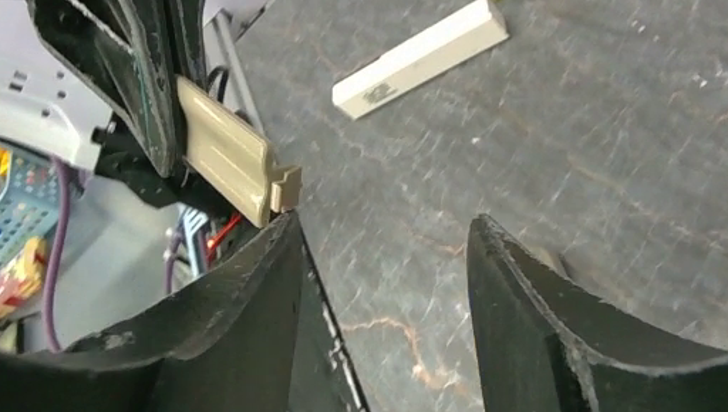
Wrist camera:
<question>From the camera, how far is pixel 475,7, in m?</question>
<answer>approx. 0.442 m</answer>
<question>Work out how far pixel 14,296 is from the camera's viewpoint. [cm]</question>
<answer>approx. 79.3 cm</answer>
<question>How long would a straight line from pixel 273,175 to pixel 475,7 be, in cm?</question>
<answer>approx. 33.9 cm</answer>
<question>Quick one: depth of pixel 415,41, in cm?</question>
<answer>approx. 47.3 cm</answer>
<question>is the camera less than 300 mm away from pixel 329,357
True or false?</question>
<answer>false</answer>
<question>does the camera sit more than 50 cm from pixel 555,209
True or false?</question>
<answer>false</answer>
